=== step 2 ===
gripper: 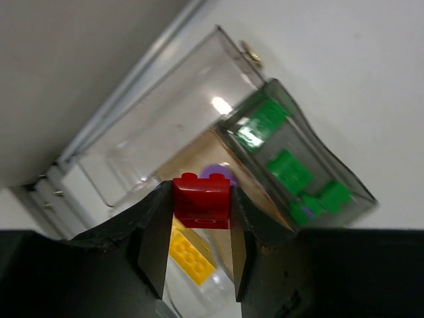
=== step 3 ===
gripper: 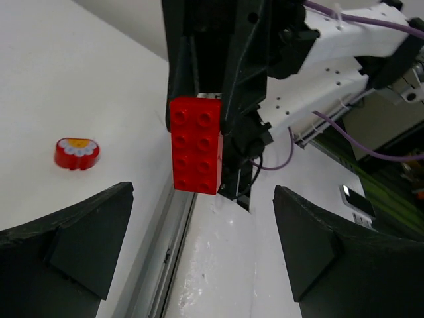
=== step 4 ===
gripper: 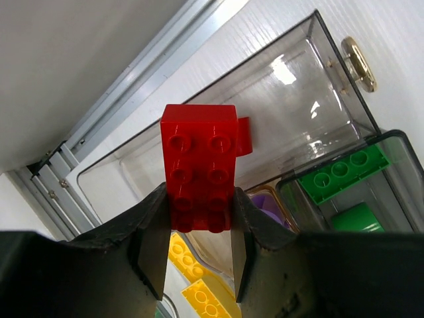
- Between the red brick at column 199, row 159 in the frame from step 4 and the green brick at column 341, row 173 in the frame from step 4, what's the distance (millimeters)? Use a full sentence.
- The Euclidean distance from the red brick at column 199, row 159 in the frame from step 4 to the green brick at column 341, row 173 in the frame from step 4 measures 143 millimetres.
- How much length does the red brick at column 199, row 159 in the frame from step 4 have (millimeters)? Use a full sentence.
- At its longest, the red brick at column 199, row 159 in the frame from step 4 measures roughly 64 millimetres.
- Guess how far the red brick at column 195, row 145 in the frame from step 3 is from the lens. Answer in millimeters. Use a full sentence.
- Along the camera's viewing axis, the red brick at column 195, row 145 in the frame from step 3 is 172 millimetres out.
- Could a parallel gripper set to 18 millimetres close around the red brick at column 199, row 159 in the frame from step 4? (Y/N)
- N
